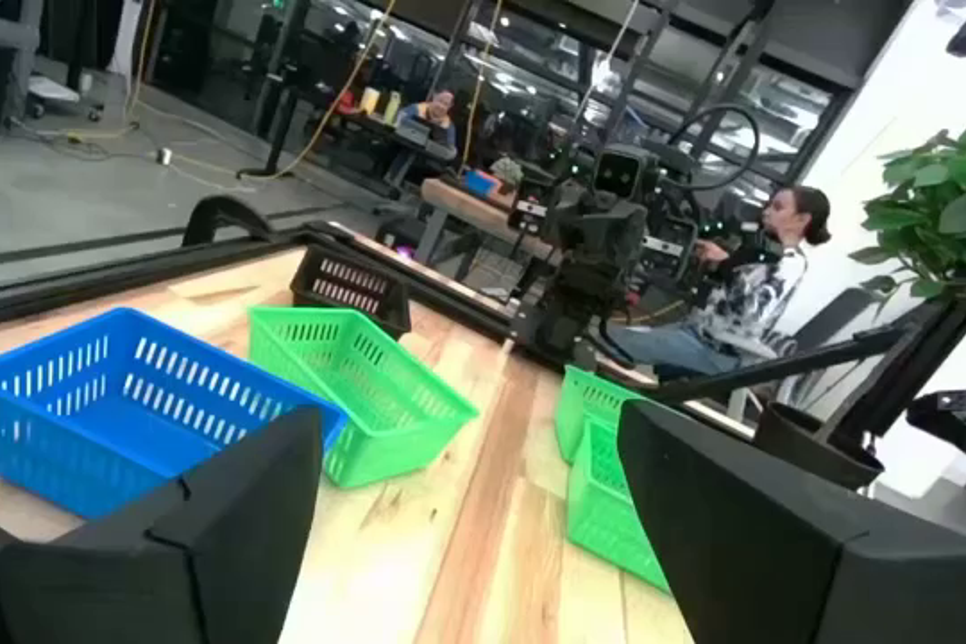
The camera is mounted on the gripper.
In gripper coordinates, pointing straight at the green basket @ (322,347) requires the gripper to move down.
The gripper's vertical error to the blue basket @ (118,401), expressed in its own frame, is 11 cm down.
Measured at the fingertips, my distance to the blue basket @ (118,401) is 31 cm.
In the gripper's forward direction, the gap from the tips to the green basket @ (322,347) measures 35 cm.
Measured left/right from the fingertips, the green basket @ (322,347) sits 9 cm left.
